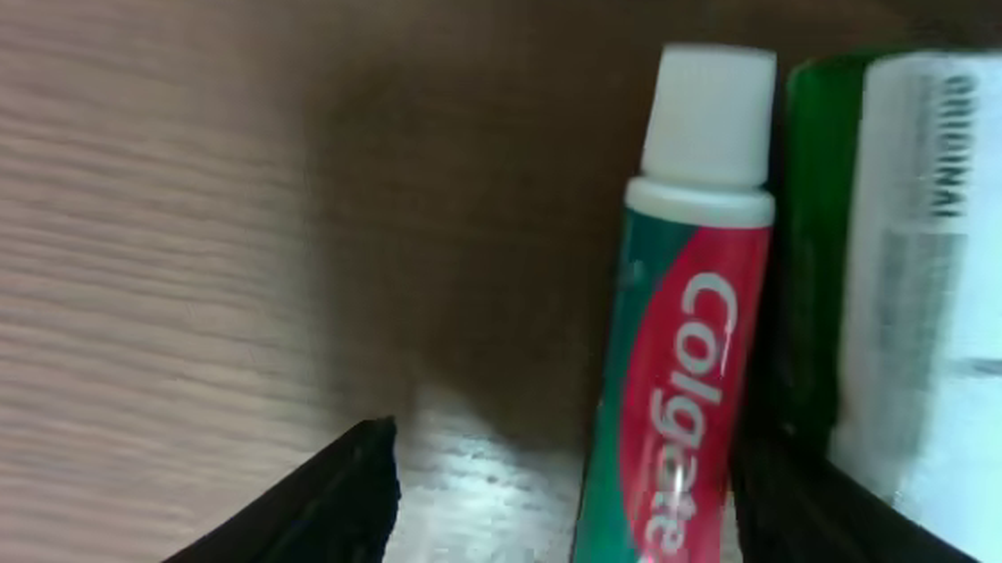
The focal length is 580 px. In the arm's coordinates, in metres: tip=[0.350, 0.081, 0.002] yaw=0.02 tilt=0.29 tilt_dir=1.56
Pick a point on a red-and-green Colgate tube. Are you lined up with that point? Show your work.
Red-and-green Colgate tube: pixel (684, 367)
Where the gripper would land: (547, 413)
Gap right in the picture ≈ 0.019 m
Gap up in the picture ≈ 0.018 m
Picture right, in the arm's axes = (cos(yaw), sin(yaw)) = (cos(0.02), sin(0.02)) = (1.000, 0.020)
Picture up, in the arm's axes = (-sin(yaw), cos(yaw)) = (-0.020, 1.000)
Move = gap right × picture right + gap up × picture up = 0.019 × (1.000, 0.020) + 0.018 × (-0.020, 1.000) = (0.019, 0.018) m
Target = tip + move = (0.350, 0.081) + (0.019, 0.018) = (0.369, 0.099) m
Distance to move = √(0.019² + 0.018²) = 0.026 m
Lined up (within 0.02 m)? 0.026 ≥ 0.02, so no
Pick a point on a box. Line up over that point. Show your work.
Box: pixel (979, 277)
Where the gripper would land: (547, 413)
Gap right in the picture ≈ 0.056 m
Gap up in the picture ≈ 0.033 m
Picture right, in the arm's axes = (cos(yaw), sin(yaw)) = (cos(0.02), sin(0.02)) = (1.000, 0.020)
Picture up, in the arm's axes = (-sin(yaw), cos(yaw)) = (-0.020, 1.000)
Move = gap right × picture right + gap up × picture up = 0.056 × (1.000, 0.020) + 0.033 × (-0.020, 1.000) = (0.055, 0.034) m
Target = tip + move = (0.350, 0.081) + (0.055, 0.034) = (0.405, 0.115) m
Distance to move = √(0.055² + 0.034²) = 0.065 m
Lined up before the move (within 0.02 m)? 0.065 ≥ 0.02, so no
